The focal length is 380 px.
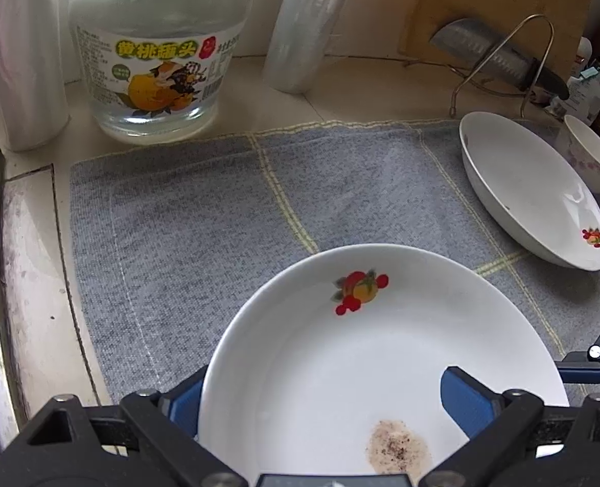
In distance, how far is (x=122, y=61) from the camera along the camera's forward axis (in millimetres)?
176

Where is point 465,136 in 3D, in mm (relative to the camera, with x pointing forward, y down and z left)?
(295, -95, -138)

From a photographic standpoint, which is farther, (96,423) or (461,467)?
(96,423)

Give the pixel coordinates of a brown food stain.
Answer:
(397, 448)

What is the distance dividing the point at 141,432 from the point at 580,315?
317 millimetres

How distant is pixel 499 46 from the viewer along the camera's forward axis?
1.040 feet

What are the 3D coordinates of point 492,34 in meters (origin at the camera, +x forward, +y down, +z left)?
(0.311, -0.221, -0.189)

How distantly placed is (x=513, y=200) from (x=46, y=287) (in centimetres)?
34.9

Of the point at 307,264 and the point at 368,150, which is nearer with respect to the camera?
the point at 307,264

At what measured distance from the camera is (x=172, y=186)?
21.6 centimetres

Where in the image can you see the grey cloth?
[195,224]

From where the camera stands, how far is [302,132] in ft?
0.89

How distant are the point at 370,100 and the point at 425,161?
88 mm

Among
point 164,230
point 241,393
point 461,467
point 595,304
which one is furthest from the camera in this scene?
point 595,304

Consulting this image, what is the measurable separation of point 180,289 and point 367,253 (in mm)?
91

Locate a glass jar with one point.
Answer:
(159, 35)

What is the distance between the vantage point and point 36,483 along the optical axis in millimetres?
47

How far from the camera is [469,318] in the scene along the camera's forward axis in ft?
0.58

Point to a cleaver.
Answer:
(500,58)

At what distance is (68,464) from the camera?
5.5 centimetres

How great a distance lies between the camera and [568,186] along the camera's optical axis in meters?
0.32
